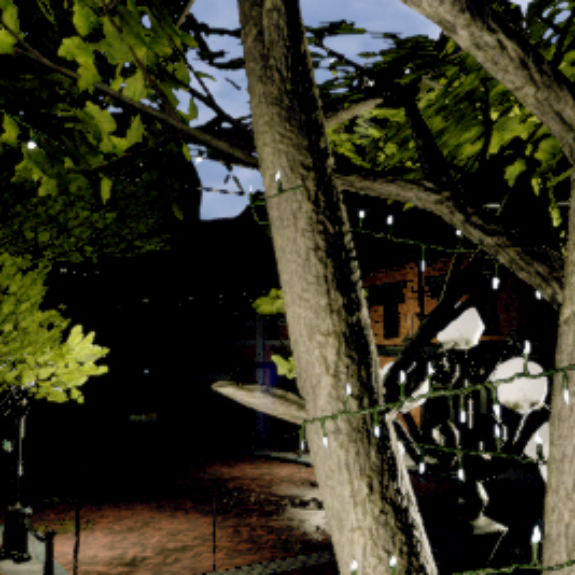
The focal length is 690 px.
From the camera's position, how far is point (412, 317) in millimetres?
24044

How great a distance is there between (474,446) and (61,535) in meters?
13.7

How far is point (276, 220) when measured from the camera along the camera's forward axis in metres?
2.86

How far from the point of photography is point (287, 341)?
98.3ft

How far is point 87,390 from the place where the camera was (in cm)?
3116

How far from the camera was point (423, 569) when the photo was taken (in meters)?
2.48

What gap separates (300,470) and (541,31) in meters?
20.7

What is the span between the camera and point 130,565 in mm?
12766

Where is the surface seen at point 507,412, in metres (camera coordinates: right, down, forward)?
(7.10, 3.92, 22.00)

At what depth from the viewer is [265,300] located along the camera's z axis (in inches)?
993

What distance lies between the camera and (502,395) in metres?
3.17

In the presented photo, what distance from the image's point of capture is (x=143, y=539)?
14.6m

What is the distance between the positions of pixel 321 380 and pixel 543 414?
113 cm

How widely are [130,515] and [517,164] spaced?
1571cm

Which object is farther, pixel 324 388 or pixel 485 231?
pixel 324 388

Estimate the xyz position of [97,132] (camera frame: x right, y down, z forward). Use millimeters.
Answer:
(-928, -782, 3435)

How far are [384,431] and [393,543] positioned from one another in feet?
1.26

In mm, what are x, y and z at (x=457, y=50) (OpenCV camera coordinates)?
(1150, -1590, 4436)

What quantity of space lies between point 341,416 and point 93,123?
6.30 feet
